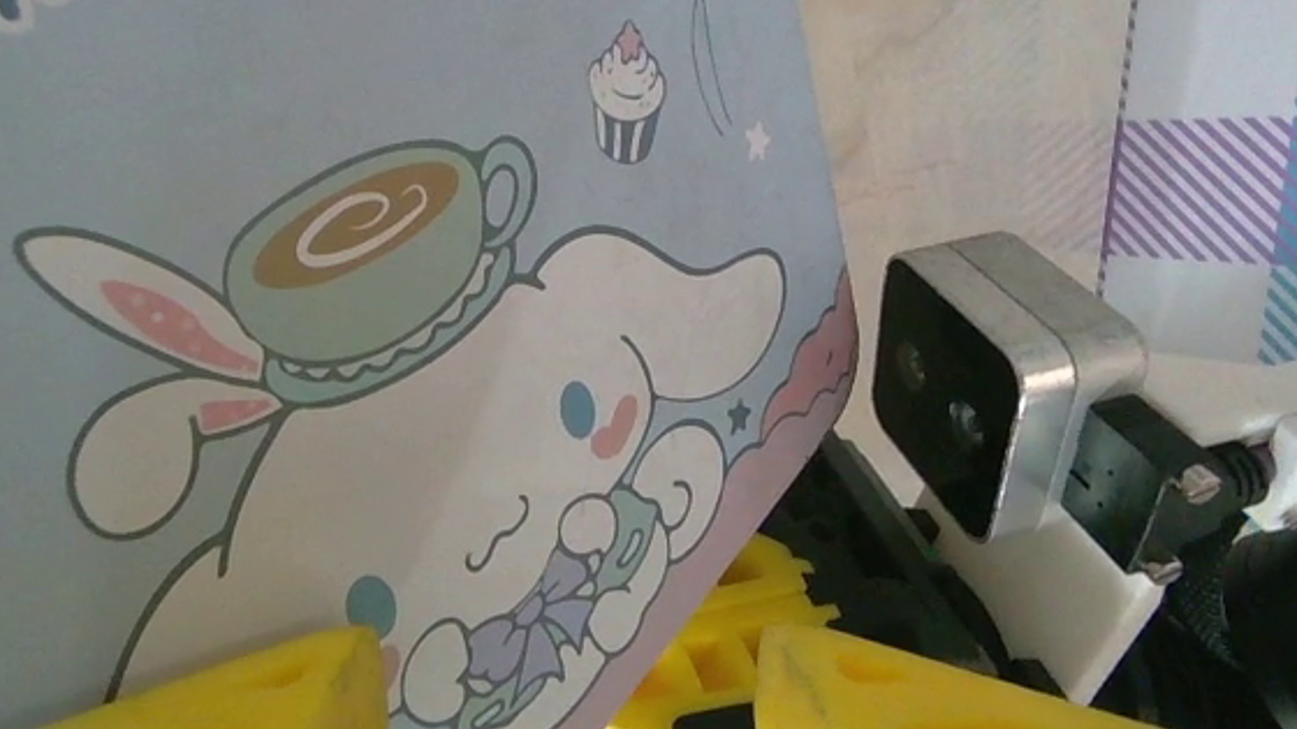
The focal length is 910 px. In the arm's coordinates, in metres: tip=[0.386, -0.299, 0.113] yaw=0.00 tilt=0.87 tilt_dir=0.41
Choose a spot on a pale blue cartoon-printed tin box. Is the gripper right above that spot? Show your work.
Pale blue cartoon-printed tin box: at (334, 223)
Spot straight below the gripper: (446, 615)
Error right in the image: about -0.014 m
Error up in the image: about 0.046 m
Image right, in the arm's axes = (cos(yaw), sin(yaw)) = (cos(0.00), sin(0.00)) = (1.000, 0.000)
Image up, in the arm's axes = (-sin(yaw), cos(yaw)) = (0.000, 1.000)
Move = error right * image right + error up * image up = -0.014 * (1.000, 0.000) + 0.046 * (0.000, 1.000) = (-0.014, 0.046) m
Target = tip + move = (0.386, -0.299) + (-0.014, 0.046) = (0.372, -0.253) m
Distance to move = sqrt((-0.014)^2 + 0.046^2) = 0.048 m
Lined up (within 0.02 m)? 0.048 >= 0.02, so no
